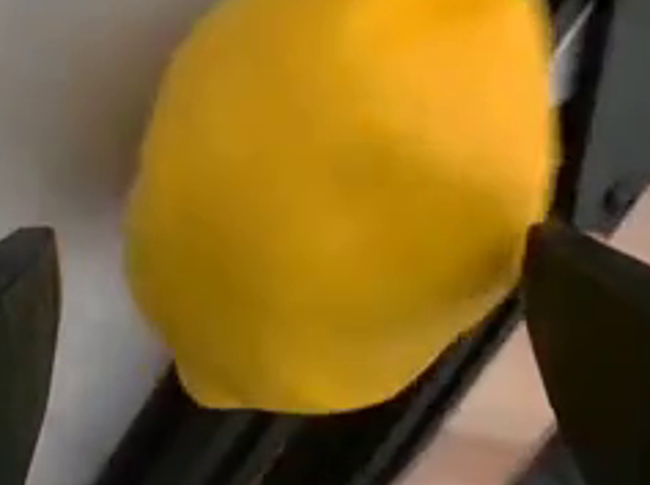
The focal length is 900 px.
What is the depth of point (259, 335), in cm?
10.5
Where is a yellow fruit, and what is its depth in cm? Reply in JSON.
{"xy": [341, 195], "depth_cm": 10.1}
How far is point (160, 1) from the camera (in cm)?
13.1
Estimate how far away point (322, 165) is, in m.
0.101
